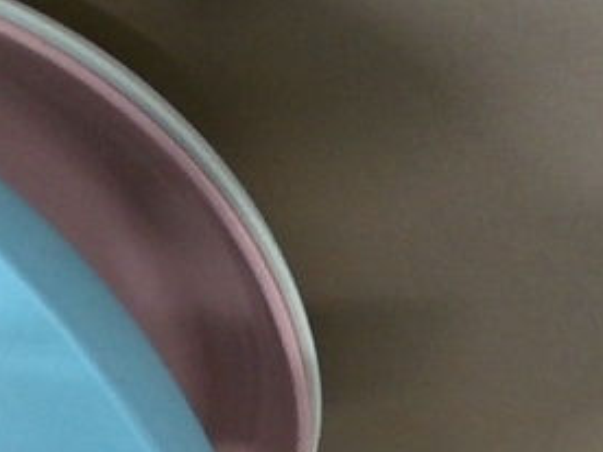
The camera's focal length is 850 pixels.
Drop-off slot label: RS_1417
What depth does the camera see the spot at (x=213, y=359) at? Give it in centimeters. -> 19.1 cm
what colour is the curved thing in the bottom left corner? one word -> Blue
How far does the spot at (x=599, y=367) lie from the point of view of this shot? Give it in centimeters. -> 20.7 cm
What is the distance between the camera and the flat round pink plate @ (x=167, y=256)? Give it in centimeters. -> 18.4 cm
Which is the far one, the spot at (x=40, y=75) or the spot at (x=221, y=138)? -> the spot at (x=221, y=138)
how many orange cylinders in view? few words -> None in view
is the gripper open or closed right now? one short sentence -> I can't tell, because no gripper fingers are visible in this view.
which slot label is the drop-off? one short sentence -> The drop-off slot label is RS_1417.
